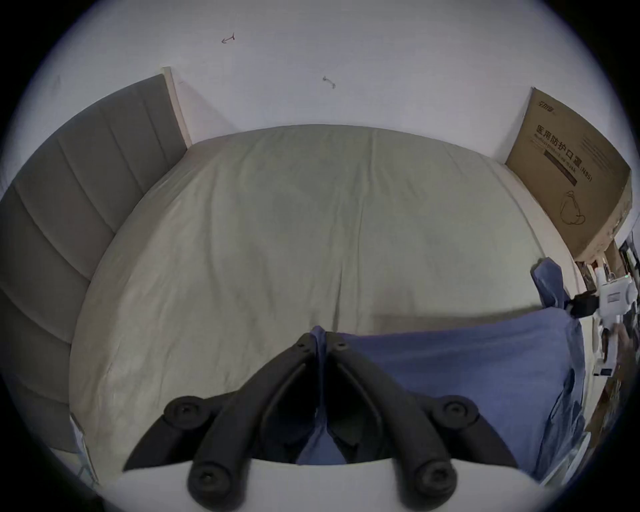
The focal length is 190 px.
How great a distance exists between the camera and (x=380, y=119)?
55.3 centimetres

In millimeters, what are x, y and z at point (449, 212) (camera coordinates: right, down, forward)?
(244, -83, 298)

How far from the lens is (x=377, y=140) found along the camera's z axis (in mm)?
487

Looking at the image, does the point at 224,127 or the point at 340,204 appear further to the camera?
the point at 224,127

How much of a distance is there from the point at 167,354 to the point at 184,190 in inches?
14.31

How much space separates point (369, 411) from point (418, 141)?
2.369 feet

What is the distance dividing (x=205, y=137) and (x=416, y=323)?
0.898 metres

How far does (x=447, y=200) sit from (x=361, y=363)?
1.242ft

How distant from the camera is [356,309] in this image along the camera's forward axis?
0.660ft

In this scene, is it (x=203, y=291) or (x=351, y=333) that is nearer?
(x=351, y=333)

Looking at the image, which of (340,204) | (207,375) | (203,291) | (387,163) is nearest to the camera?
(207,375)

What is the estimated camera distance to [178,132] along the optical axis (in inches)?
19.01

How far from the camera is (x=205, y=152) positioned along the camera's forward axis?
1.609 feet

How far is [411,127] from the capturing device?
0.560 m

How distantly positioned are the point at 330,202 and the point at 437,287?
0.208 metres

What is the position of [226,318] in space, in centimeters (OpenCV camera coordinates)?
(-10.8, 7.1, 19.3)

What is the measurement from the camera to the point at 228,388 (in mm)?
148

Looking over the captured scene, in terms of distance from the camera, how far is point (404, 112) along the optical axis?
0.517m

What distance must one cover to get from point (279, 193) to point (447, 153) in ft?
1.883

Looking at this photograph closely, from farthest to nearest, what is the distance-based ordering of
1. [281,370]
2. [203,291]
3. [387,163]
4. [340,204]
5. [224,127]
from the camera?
[224,127], [387,163], [340,204], [203,291], [281,370]

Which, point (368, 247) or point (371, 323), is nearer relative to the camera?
point (371, 323)

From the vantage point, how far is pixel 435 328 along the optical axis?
0.183m

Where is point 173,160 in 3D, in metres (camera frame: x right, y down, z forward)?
(-0.533, -0.351, 0.494)
